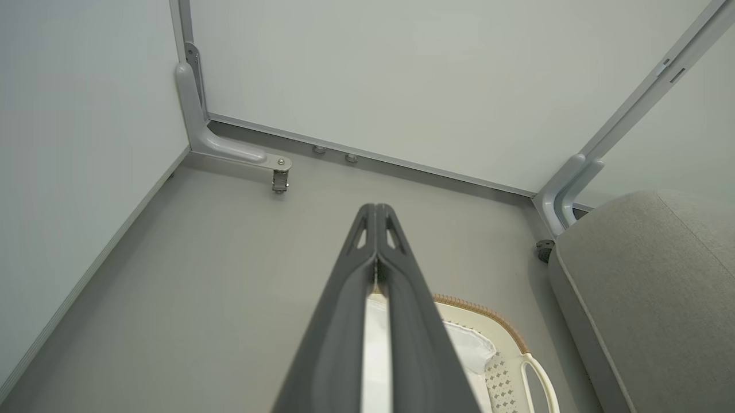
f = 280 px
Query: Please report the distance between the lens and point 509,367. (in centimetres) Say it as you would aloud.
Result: Forty centimetres.
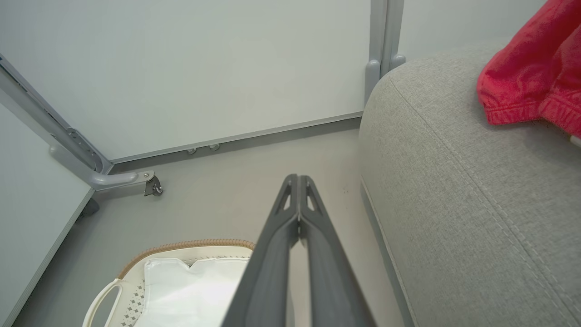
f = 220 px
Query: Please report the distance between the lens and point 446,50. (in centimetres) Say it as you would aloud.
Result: Thirty-five centimetres.
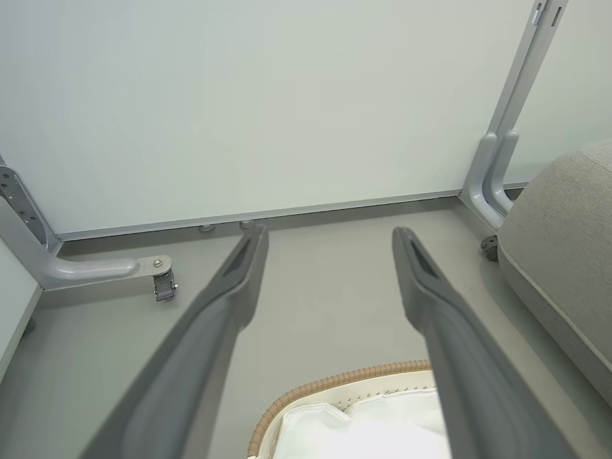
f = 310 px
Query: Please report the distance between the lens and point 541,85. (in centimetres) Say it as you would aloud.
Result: Sixty-five centimetres.
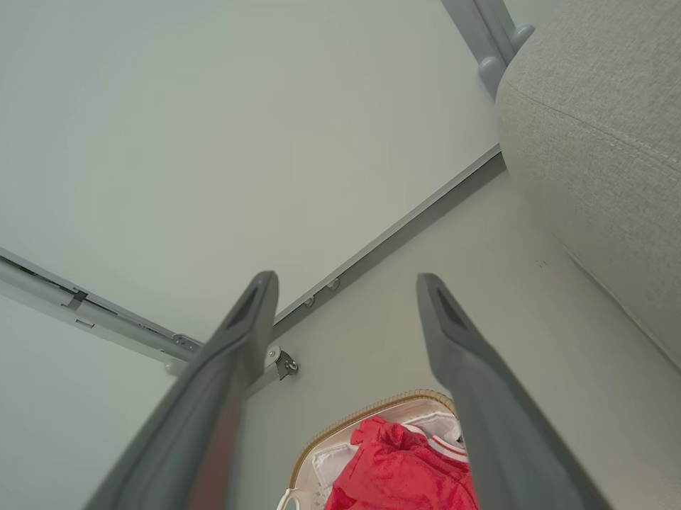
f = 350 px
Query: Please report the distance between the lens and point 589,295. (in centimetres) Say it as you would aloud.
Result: Fifty-one centimetres.
